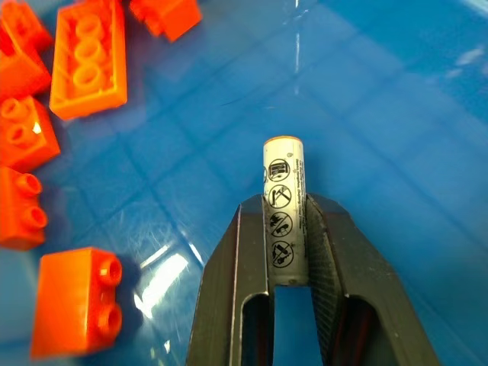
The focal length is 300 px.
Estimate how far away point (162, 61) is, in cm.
14.9
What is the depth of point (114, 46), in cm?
14.2
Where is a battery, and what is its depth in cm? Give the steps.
Pixel: (284, 208)
Endpoints: (282, 136), (287, 285)
Span in pixels = sqrt((287 - 282)**2 + (285 - 136)**2) = 149 px
True span ~ 4.8 cm
Distance = focal length * true span / span in pixels = 300 * 4.8 / 149 = 9.7 cm
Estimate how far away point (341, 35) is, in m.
0.138
